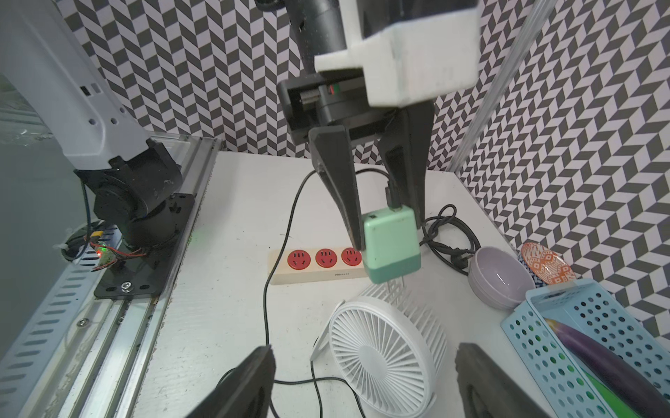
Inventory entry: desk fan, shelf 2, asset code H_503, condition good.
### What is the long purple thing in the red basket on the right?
The basket is light blue, not red, and the long purple thing in it looks like an eggplant.

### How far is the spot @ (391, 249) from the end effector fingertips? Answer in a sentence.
Distance from the claw tips to the spot @ (391, 249) is estimated at 7.5 cm.

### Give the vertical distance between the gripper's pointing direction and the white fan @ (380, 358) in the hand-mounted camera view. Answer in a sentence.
Looking through the wrist camera, the vertical separation between the gripper's forward line and the white fan @ (380, 358) is 14.2 cm down.

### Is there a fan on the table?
Yes, there is.

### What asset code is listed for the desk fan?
The desk fan's asset code is H_503.

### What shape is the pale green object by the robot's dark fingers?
A cube with rounded edges

